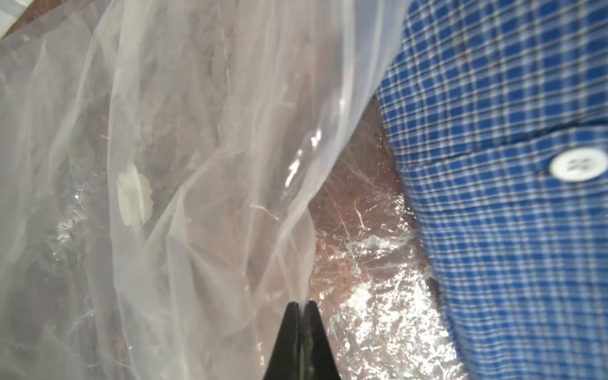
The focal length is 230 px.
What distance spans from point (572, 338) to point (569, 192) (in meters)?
0.06

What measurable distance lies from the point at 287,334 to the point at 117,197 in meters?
0.20

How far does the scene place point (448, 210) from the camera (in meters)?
0.10

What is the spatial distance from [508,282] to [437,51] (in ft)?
0.32

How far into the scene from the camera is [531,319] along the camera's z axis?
0.10m

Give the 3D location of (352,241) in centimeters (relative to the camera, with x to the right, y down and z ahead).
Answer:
(3.2, 3.2, 15.0)

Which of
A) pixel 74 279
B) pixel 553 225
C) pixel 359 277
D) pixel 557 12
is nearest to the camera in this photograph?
pixel 557 12

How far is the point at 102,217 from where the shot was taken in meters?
0.21

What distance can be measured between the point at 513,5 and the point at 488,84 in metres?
0.02

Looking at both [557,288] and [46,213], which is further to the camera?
[46,213]

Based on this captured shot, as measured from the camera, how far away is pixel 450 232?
10.8 cm

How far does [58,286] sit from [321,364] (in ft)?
1.00

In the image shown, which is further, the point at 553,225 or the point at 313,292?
the point at 313,292

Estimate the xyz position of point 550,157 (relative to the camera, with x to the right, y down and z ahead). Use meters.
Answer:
(0.085, -0.011, 0.077)

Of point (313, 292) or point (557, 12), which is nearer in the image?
point (557, 12)

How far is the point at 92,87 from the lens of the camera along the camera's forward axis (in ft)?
0.64

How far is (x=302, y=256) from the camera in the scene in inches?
6.29

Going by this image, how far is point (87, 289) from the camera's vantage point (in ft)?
0.71

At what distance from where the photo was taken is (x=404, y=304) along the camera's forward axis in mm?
143

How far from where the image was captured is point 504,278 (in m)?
0.10

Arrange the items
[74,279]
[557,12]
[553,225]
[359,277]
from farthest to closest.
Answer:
1. [74,279]
2. [359,277]
3. [553,225]
4. [557,12]

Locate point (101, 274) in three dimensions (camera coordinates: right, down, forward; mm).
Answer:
(-187, 73, 211)

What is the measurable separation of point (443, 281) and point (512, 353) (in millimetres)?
38
